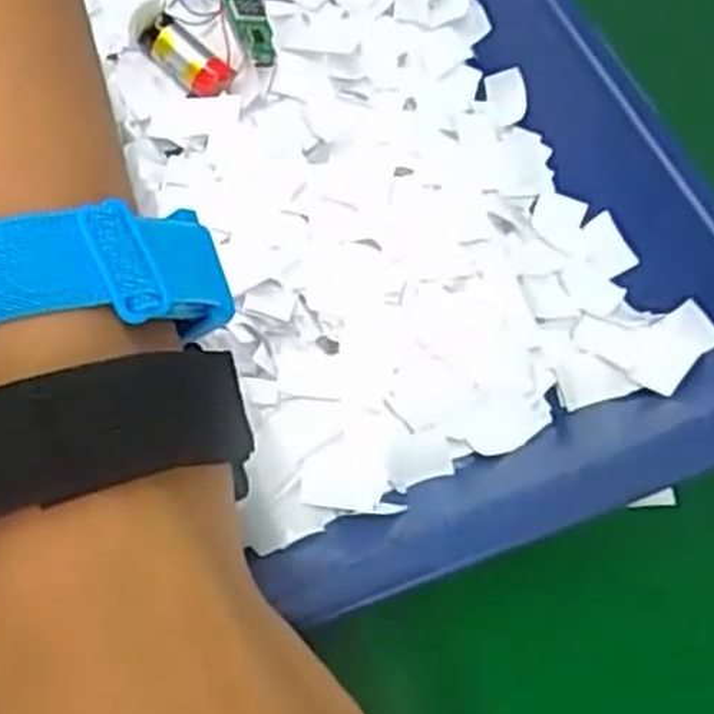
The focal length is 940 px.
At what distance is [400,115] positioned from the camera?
1.078 ft

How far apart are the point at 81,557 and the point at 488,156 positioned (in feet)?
0.72

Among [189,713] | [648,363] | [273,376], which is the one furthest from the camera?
[648,363]

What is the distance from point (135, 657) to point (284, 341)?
14.6 cm

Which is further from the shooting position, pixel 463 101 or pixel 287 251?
pixel 463 101

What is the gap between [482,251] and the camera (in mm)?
314

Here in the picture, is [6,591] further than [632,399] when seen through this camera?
No

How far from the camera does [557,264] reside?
321mm

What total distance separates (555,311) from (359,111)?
9.2cm

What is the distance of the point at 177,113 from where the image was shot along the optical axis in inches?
12.32

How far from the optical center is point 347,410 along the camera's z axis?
284 mm

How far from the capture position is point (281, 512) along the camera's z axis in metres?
0.27

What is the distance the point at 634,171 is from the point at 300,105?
0.357 feet

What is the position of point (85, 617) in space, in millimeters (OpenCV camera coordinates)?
(-45, 43, 156)

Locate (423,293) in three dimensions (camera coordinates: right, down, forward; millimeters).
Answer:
(19, -21, 306)

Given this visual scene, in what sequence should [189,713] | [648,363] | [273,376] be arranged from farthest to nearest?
[648,363] > [273,376] > [189,713]

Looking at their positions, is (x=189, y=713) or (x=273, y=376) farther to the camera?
(x=273, y=376)

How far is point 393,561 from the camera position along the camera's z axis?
0.26 metres

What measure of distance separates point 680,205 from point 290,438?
0.14 metres

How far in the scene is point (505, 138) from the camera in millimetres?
334

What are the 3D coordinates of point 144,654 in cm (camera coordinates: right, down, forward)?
(-3.5, 4.8, 15.7)

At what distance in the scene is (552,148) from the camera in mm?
333

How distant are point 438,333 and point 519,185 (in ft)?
0.21
